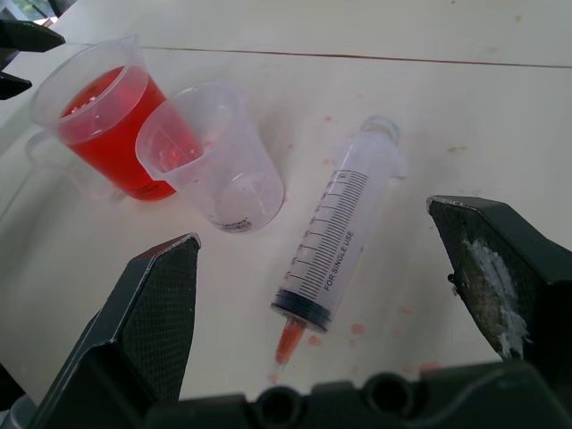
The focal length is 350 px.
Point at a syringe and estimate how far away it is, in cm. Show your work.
Position in the image: (316, 281)
Opposite edges: (307, 230), (359, 256)
Apparent span = sqrt((359 - 307)**2 + (256 - 230)**2) = 58 px
Real span ~ 3.3 cm
Distance from the camera = focal length * real span / apparent span = 350 * 3.3 / 58 = 19.9 cm
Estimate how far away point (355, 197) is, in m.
0.205
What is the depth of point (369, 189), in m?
0.210
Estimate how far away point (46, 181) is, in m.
0.364
